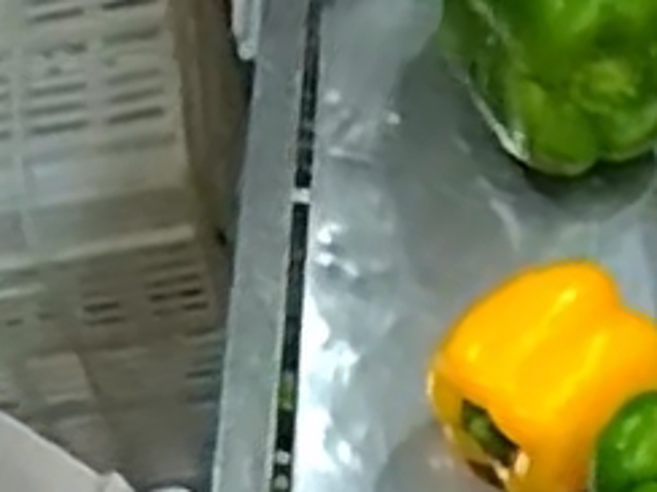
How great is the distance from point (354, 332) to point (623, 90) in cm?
14.4

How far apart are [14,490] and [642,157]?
0.354 metres

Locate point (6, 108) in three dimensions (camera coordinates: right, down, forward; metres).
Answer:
(-0.201, -0.086, 1.095)

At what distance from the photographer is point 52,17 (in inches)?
44.54

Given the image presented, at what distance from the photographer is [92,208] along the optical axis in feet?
3.411

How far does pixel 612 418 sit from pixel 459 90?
229 millimetres

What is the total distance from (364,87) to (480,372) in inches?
9.81

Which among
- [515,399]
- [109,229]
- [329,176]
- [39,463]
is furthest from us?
[109,229]

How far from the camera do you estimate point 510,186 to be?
71.8cm

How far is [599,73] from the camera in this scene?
67.1 centimetres

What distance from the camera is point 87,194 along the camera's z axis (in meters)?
1.041

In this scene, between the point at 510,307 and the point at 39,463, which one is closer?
the point at 39,463

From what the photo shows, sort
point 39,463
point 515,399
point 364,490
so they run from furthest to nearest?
point 364,490 → point 515,399 → point 39,463

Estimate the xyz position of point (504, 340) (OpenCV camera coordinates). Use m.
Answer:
(0.061, 0.033, 0.592)

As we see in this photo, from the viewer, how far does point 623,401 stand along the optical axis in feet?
1.869

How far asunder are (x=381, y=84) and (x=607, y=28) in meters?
0.164

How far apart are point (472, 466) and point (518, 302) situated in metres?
0.071

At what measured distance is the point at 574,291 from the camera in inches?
23.77

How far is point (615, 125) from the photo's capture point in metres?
0.690

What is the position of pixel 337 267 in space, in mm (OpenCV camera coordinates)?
(4, 9, 686)

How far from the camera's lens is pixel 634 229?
69.2cm

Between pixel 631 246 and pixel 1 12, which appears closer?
pixel 631 246

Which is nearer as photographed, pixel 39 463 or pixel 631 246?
pixel 39 463
